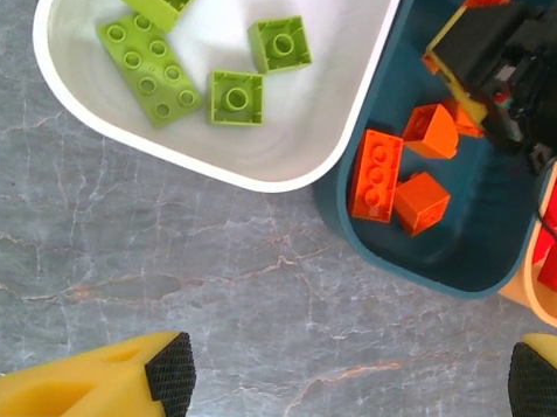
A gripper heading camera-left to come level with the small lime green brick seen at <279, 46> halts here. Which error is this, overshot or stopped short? stopped short
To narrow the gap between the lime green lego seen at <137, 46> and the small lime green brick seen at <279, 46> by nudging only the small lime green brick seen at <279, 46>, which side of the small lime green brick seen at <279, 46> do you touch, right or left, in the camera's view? right
